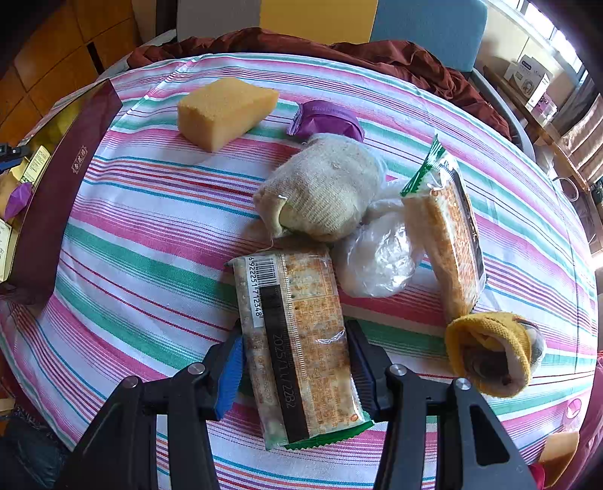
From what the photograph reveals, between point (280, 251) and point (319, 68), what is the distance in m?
0.278

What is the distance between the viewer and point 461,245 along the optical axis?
99mm

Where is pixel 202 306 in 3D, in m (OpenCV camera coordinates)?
(-0.054, 0.025, 0.124)

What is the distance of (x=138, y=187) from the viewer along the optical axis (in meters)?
0.150

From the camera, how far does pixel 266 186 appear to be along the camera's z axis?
117 millimetres

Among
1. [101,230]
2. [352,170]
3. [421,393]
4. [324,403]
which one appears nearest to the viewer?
[421,393]

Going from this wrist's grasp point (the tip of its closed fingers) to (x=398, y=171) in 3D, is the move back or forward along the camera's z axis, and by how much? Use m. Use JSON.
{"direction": "forward", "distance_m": 0.040}

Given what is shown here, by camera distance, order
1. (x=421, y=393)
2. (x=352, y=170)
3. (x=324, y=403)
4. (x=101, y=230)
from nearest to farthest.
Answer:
(x=421, y=393)
(x=324, y=403)
(x=352, y=170)
(x=101, y=230)

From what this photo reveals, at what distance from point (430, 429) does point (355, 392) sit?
7.9cm

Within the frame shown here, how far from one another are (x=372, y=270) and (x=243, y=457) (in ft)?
0.416

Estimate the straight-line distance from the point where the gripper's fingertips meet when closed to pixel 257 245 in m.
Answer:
0.054

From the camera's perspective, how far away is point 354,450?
0.327ft

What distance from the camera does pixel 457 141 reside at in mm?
199

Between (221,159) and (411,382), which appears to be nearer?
(411,382)

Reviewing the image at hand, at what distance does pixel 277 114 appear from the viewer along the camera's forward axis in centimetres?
18.4

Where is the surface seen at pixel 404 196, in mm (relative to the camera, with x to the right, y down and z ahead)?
(48, -30, 93)

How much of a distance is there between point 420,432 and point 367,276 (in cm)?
7.6

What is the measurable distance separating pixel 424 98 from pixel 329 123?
216mm

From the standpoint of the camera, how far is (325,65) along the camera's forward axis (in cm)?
23.1

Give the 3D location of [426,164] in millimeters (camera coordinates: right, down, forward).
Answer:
(65, -49, 95)

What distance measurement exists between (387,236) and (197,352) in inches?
4.67

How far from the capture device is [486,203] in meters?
0.171

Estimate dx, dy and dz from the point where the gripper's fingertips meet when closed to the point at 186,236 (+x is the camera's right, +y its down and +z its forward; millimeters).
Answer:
(-72, -53, 9)

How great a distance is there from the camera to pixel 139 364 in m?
0.108

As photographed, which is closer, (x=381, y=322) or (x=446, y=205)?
(x=446, y=205)

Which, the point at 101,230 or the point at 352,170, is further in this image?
the point at 101,230

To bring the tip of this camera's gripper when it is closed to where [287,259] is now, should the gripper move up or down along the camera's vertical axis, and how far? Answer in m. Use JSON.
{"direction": "up", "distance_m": 0.038}
